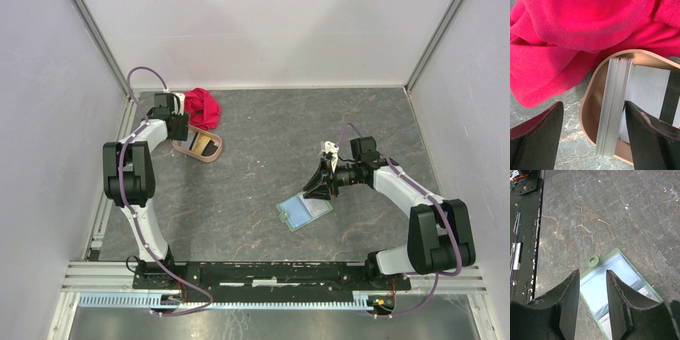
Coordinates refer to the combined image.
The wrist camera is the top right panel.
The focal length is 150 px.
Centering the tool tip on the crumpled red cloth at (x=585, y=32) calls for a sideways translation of 0.4 cm left.
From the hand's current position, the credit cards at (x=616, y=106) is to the right.
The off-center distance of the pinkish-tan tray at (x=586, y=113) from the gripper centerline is 0.7 cm left.
